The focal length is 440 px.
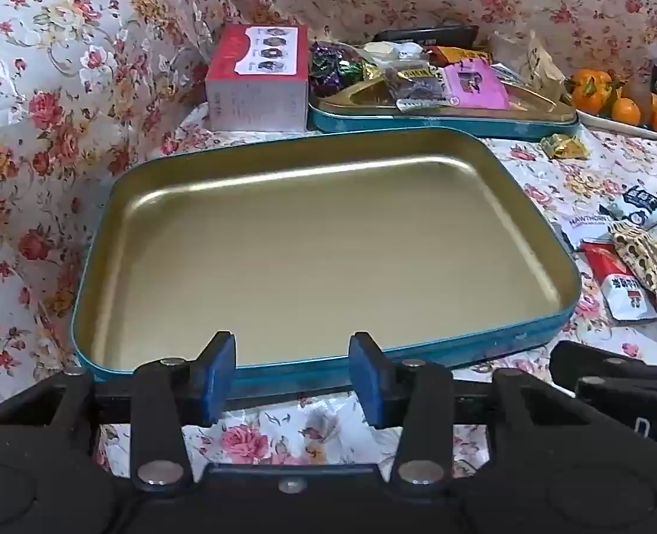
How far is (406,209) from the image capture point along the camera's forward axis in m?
0.35

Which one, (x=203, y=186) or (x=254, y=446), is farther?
(x=203, y=186)

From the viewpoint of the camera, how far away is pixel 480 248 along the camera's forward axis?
31.9 centimetres

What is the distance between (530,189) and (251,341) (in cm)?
28.1

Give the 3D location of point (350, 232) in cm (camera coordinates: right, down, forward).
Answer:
(1.6, -2.5, 33.0)

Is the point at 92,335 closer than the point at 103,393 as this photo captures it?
No

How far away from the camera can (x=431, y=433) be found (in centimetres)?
7.2

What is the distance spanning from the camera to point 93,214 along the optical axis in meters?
0.32

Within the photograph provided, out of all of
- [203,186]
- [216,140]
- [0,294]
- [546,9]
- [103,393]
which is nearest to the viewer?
[103,393]

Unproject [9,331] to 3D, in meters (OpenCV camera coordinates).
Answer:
(-0.195, 0.043, 0.218)

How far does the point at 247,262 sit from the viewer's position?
0.31m

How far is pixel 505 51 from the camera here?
0.48m

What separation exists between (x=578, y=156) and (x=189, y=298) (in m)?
0.41

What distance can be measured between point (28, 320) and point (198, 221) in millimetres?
153

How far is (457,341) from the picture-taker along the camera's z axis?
22.3 cm

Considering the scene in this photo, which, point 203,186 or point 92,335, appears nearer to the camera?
point 92,335

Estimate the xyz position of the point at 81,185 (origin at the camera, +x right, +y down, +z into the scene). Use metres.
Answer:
(-0.185, -0.060, 0.291)

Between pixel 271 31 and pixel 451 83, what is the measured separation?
0.21 m

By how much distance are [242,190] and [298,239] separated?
0.254 ft

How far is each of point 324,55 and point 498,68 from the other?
199mm

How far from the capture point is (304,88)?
39.7 cm

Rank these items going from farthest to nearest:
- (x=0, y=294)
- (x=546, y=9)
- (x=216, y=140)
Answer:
1. (x=546, y=9)
2. (x=216, y=140)
3. (x=0, y=294)

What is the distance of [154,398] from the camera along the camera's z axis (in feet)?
0.27
